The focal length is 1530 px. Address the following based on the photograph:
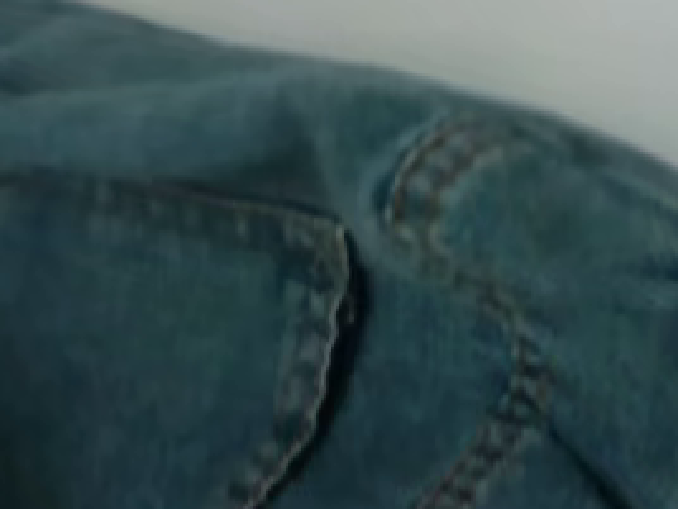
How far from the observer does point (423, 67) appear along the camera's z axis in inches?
12.42

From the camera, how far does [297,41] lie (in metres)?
0.33

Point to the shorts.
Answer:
(216, 431)

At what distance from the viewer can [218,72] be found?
32.5 centimetres

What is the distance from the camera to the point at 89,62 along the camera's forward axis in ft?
1.12

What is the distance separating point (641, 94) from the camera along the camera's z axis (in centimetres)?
29.6
